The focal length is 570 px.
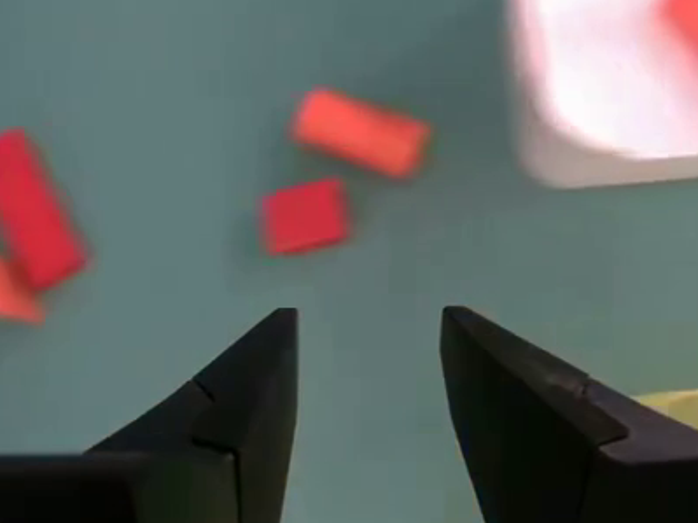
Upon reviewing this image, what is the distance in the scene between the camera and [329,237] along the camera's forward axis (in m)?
0.28

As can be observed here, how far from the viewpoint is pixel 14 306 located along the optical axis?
28.7cm

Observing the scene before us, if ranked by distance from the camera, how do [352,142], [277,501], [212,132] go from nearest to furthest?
1. [277,501]
2. [352,142]
3. [212,132]

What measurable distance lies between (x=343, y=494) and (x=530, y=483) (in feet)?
0.72

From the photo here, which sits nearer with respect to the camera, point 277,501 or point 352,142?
point 277,501

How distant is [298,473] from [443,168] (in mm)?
169

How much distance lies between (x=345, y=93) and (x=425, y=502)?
21.2cm

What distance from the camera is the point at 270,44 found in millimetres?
316

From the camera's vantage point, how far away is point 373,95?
1.001 ft

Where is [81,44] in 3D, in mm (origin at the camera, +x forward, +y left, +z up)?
(329, 161, 130)

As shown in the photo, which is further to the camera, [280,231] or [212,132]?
[212,132]

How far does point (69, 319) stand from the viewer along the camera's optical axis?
30.5cm

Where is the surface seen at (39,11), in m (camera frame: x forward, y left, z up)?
(0.336, 0.192, 0.155)

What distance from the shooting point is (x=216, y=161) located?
30.9 cm

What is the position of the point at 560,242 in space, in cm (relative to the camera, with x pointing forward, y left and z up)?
(28.4, -10.4, 1.0)

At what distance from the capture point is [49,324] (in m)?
0.31

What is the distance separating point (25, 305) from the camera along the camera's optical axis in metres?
0.29

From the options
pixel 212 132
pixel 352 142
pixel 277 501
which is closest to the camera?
pixel 277 501

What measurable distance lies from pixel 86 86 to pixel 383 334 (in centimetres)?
22.5

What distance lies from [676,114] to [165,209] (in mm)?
269

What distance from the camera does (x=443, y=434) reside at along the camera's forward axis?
27.6cm

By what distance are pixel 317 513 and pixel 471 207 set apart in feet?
0.55
